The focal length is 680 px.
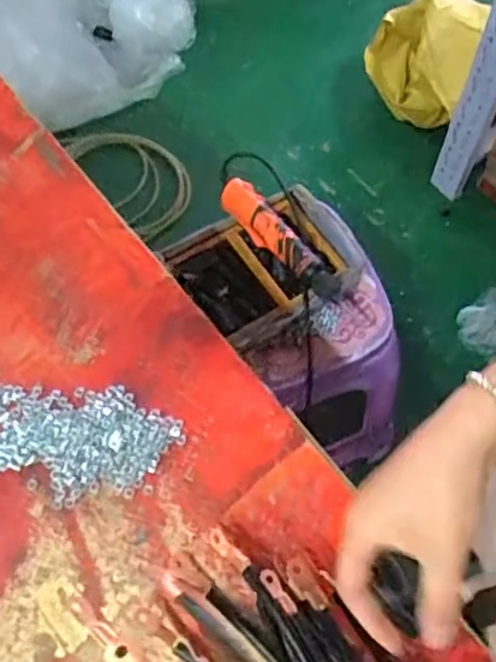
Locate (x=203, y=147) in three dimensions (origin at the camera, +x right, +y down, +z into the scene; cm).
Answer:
(-11.5, -48.1, 176.8)

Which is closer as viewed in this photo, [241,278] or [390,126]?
[241,278]

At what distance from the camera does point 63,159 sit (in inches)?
27.58

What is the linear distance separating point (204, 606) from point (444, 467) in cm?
24.1

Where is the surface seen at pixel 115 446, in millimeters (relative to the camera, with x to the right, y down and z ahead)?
(-107, 94, 564)

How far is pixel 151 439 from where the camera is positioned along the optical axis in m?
0.570

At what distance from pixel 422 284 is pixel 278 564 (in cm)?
116.3

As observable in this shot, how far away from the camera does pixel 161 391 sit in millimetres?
594

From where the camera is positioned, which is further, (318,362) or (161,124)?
(161,124)

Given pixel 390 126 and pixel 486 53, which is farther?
pixel 390 126

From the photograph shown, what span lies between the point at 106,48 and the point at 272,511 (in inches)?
63.01

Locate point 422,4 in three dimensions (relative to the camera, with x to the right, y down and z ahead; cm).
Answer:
(45.4, -85.2, 172.3)

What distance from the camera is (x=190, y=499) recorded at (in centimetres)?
55.2

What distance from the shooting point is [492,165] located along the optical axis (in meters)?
1.688

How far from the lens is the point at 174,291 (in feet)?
2.072

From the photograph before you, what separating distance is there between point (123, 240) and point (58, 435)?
19.7cm

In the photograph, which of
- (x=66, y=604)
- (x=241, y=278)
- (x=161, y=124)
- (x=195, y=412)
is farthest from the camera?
(x=161, y=124)

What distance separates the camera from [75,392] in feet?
1.936

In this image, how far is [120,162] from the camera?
68.43 inches

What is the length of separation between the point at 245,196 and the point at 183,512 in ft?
1.742

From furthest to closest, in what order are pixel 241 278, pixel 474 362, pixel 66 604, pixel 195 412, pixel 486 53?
pixel 474 362, pixel 486 53, pixel 241 278, pixel 195 412, pixel 66 604

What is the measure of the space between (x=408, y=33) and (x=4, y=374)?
1575 millimetres
